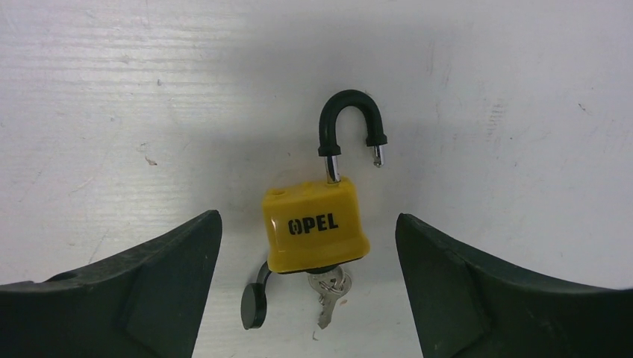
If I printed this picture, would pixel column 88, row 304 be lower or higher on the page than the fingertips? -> lower
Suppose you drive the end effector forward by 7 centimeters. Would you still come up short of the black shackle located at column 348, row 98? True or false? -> false
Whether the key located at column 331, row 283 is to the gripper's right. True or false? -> true
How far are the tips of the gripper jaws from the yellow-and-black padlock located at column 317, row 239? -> 0.010 meters
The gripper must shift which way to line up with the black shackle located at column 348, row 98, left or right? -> right
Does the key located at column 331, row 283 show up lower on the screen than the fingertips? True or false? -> true
